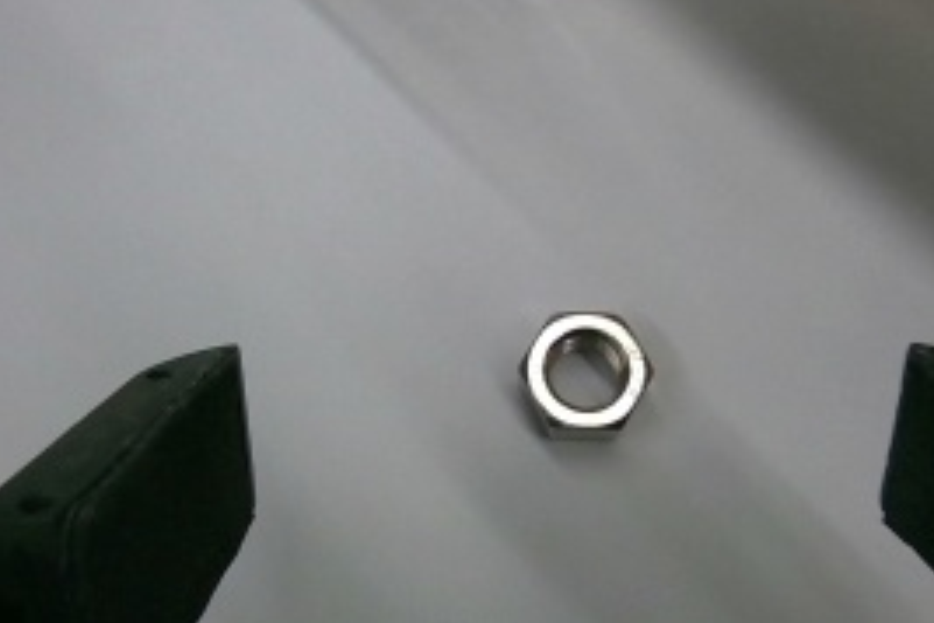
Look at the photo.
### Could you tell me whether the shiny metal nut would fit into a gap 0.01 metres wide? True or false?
false

